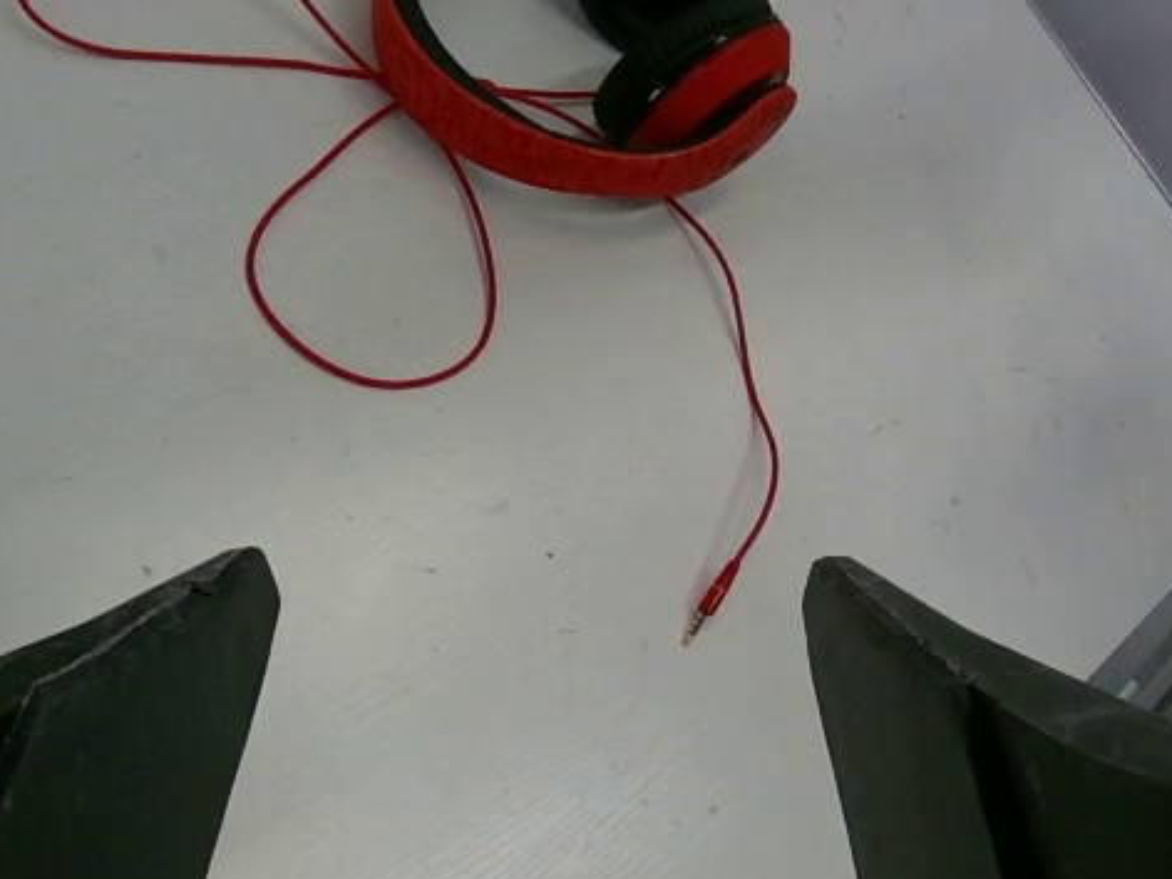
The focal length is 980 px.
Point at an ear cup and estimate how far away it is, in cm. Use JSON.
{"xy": [706, 28], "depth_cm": 39.4}
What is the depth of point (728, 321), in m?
0.454
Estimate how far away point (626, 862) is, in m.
0.347
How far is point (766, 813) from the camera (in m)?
0.376
